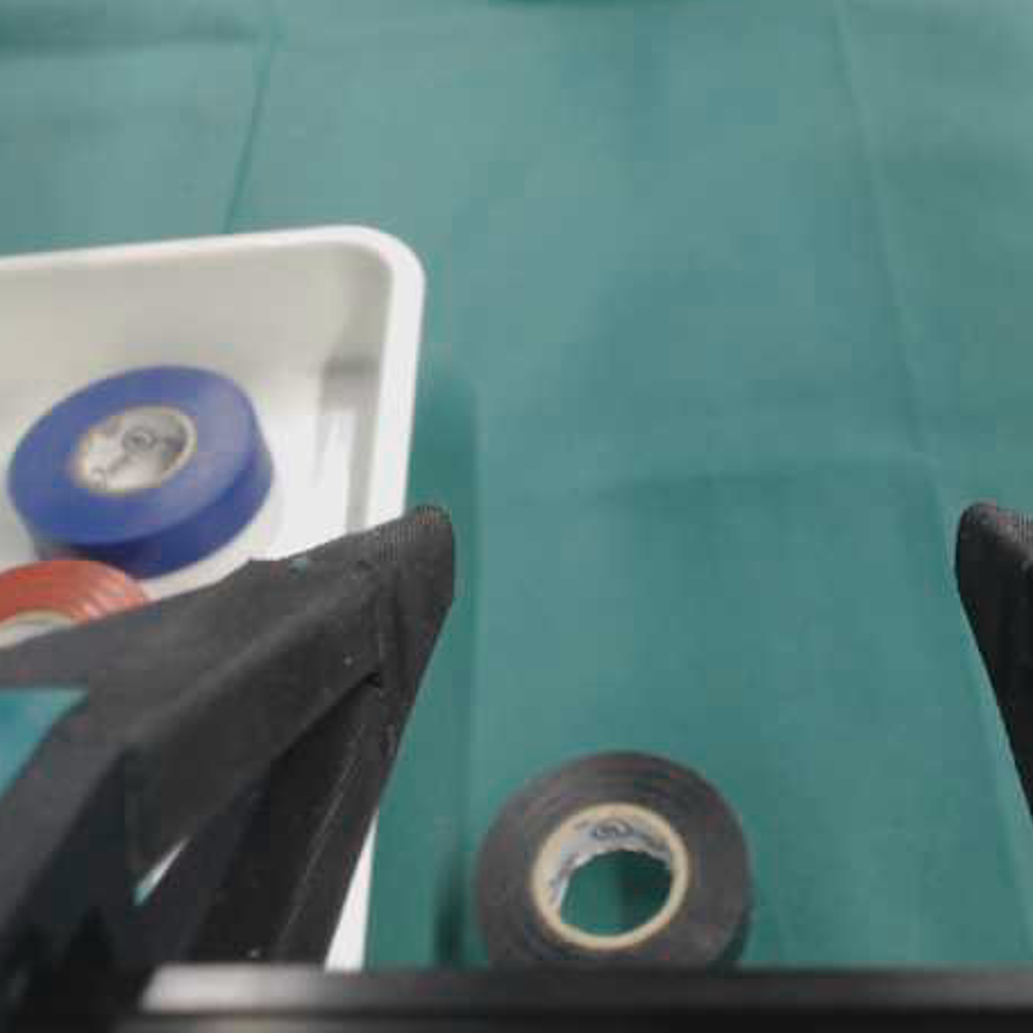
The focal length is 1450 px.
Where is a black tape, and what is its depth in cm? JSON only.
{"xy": [602, 804], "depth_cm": 36.1}
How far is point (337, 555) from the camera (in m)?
0.138
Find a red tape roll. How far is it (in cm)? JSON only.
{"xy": [32, 600], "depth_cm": 40.6}
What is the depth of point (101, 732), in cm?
9.4
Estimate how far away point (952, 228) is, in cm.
52.3
